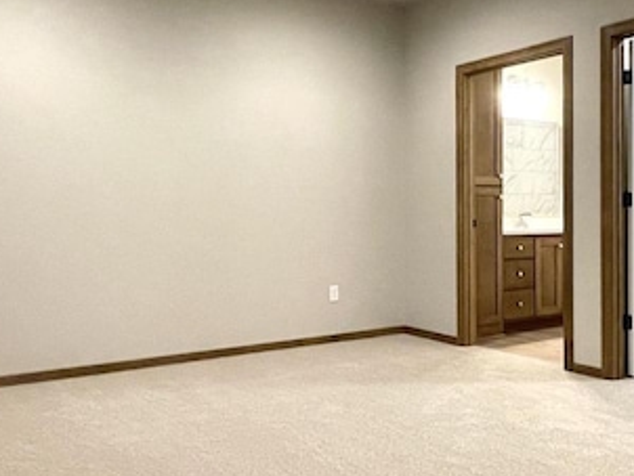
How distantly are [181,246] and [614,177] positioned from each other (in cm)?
270

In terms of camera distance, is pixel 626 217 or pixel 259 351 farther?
pixel 259 351

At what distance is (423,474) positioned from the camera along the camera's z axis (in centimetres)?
268

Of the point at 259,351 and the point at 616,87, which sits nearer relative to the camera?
the point at 616,87

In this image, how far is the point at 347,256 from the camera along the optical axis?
18.1 feet

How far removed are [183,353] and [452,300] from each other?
1.94m

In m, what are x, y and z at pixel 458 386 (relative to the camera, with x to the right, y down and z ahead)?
(0.79, 0.82, 4.04)

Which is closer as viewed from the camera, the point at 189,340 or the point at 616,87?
the point at 616,87

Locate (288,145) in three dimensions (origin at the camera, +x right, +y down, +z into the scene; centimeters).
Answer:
(-19, -66, 524)

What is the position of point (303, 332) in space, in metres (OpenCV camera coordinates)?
(-0.09, 0.68, 5.33)

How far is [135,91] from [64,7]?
619 mm

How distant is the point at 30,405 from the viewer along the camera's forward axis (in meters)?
3.83

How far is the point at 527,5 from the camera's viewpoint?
15.0ft

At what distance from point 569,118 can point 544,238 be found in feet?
6.98

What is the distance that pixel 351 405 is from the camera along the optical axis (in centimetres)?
368

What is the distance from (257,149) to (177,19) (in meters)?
0.99

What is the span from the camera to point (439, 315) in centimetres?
549

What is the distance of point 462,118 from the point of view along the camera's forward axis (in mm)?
5194

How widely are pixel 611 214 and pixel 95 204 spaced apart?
3.05 metres

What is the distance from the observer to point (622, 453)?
2820 millimetres

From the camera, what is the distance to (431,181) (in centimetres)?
552
